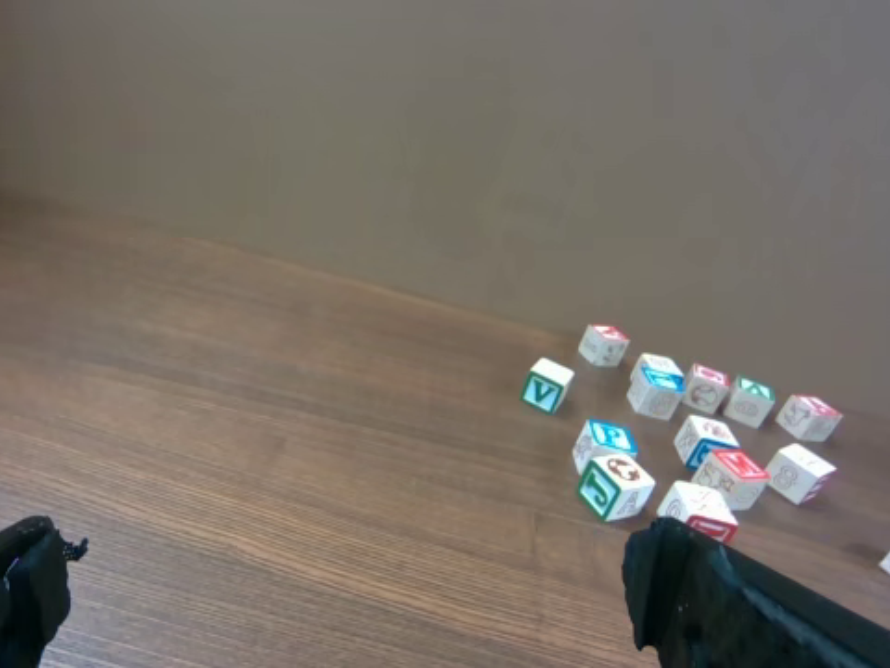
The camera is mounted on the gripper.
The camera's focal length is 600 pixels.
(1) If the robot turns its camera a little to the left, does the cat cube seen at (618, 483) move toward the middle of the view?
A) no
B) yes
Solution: A
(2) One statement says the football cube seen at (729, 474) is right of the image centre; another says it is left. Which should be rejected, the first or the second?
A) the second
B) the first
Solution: A
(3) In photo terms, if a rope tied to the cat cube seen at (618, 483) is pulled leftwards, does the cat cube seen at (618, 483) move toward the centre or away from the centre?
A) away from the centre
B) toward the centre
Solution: B
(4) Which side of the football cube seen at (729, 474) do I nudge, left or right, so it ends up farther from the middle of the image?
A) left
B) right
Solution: A
